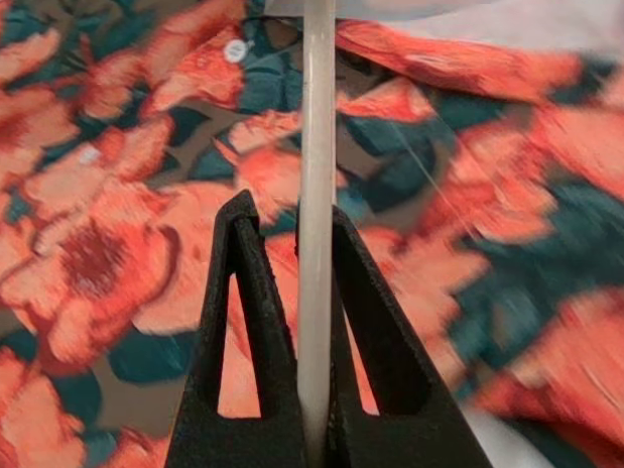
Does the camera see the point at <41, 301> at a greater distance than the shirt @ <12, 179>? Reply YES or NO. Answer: NO.
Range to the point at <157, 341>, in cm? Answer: 27.5
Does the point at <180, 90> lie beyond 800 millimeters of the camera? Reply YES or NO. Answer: NO.
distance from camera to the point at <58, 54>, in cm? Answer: 45.4
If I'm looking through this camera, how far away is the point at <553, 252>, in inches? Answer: 9.6
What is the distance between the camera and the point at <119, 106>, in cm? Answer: 39.2
